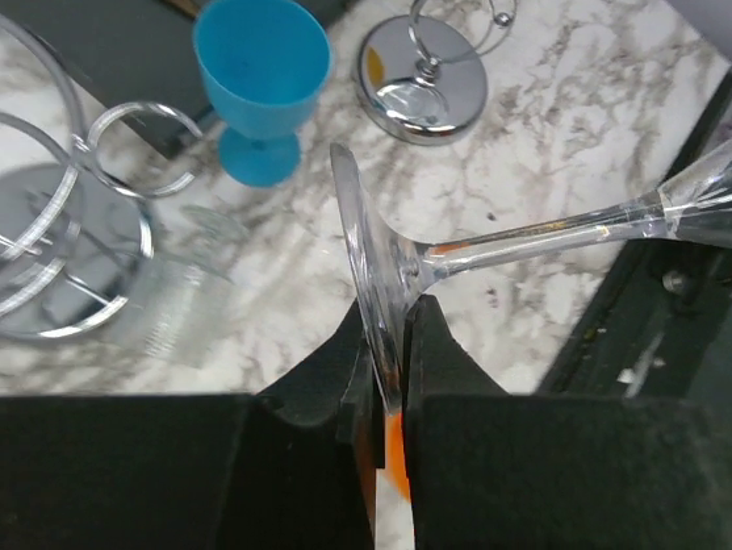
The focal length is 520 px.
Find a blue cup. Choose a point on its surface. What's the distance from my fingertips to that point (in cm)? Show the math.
Where the fingertips would meet: pixel (400, 306), depth: about 14.9 cm
Blue cup: pixel (263, 53), depth: about 38.2 cm
Forward = object depth - fingertip depth = 38.2 - 14.9 = 23.3 cm
Right of the fingertips: about -11.3 cm
Down from the fingertips: about -15.8 cm
Distance = sqrt(forward^2 + right^2 + down^2) = sqrt(23.3^2 + (-11.3)^2 + (-15.8)^2) = 30.3 cm
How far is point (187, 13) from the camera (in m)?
0.443
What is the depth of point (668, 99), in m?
0.673
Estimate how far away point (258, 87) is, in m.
0.409
